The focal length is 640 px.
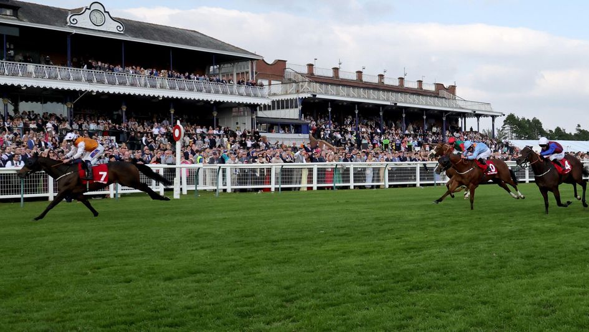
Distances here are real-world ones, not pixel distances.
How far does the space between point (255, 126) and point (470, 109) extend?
2508cm

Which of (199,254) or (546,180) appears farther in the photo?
(546,180)

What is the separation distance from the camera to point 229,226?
36.3 ft

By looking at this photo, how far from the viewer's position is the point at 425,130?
51.2 metres

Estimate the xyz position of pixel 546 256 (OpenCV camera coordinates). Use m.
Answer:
(3.05, 1.10, 7.77)

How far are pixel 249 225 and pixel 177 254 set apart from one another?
2.96 metres

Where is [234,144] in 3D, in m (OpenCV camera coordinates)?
(-3.01, -1.07, 32.00)

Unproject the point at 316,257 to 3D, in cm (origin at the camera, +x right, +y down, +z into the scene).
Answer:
(27, 113, 795)

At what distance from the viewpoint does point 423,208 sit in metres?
14.2

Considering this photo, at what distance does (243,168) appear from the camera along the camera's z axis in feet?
70.7

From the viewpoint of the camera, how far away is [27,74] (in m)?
29.1

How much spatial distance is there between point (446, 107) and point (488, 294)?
4975cm

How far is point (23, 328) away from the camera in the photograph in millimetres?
5141

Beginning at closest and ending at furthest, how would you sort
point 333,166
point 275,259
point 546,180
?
point 275,259 → point 546,180 → point 333,166

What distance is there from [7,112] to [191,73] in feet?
43.0

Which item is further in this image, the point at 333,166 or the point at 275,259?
the point at 333,166

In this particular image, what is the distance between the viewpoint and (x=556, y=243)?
345 inches

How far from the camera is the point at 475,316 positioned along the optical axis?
5234mm

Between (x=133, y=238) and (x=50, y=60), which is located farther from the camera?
(x=50, y=60)

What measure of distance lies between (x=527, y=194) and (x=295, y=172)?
7.80m

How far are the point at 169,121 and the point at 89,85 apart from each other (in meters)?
5.41

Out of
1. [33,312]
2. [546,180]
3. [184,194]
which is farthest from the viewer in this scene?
[184,194]

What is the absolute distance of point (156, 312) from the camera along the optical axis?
219 inches
